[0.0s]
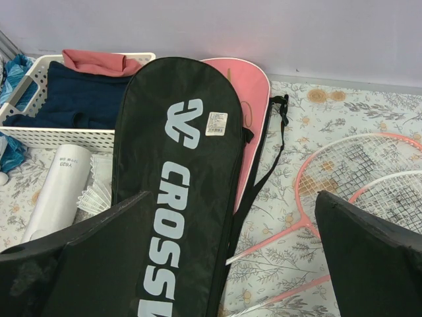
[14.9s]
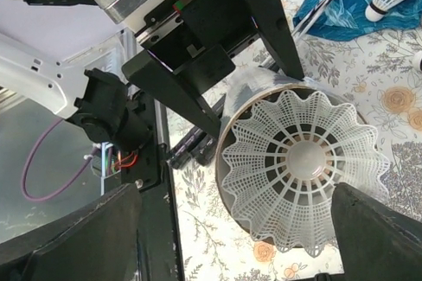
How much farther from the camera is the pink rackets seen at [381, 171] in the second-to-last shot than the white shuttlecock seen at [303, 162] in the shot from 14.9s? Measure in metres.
0.307 m
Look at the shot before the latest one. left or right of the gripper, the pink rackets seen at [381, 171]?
right
